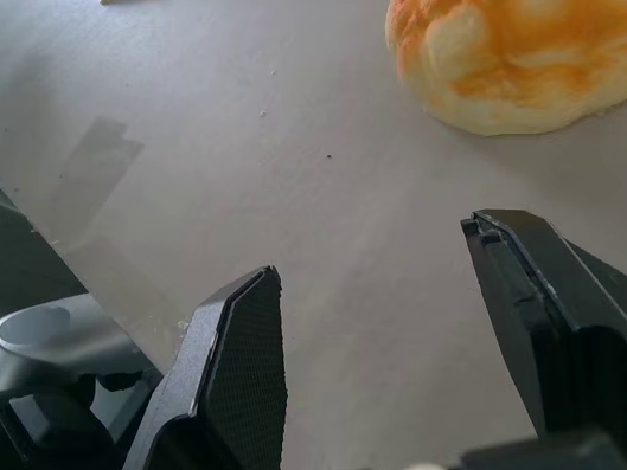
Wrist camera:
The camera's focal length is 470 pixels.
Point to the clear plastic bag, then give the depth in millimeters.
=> Not in this picture
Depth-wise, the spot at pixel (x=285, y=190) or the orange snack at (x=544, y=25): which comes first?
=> The orange snack at (x=544, y=25)
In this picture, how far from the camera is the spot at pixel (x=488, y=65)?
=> Approximately 123 mm
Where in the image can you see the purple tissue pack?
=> Not found
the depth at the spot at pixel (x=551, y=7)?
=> Approximately 110 mm
